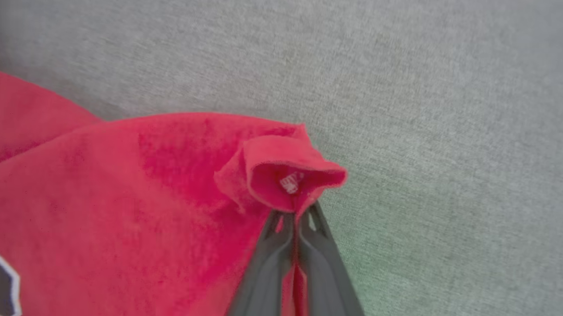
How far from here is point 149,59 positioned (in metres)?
0.152

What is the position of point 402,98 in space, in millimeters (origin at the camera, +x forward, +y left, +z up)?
(148, -71, 35)

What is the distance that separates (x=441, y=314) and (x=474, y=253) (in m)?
0.037

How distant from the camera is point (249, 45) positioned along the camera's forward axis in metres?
0.153

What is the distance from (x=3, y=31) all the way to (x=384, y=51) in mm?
245

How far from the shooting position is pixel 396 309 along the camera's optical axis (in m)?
0.129

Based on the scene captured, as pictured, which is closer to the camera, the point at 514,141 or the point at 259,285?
the point at 259,285

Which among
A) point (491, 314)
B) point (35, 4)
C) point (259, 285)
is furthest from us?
point (35, 4)

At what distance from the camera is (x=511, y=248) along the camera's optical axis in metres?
0.135

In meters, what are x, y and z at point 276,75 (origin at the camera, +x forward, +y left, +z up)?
(0.150, 0.003, 0.048)

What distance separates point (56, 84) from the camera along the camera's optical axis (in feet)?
0.495

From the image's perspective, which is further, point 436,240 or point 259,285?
point 436,240

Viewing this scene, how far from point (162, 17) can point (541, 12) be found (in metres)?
0.260

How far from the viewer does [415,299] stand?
0.427 feet

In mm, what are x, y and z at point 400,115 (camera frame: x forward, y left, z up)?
(146, -69, 24)

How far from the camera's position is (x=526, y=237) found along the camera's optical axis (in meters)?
0.136

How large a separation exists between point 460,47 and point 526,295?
0.489ft

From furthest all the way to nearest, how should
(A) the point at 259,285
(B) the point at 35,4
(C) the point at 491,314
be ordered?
(B) the point at 35,4, (C) the point at 491,314, (A) the point at 259,285

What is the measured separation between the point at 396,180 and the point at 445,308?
0.230 ft

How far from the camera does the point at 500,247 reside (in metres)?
0.135

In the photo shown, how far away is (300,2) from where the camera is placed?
0.525ft

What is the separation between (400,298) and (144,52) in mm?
198
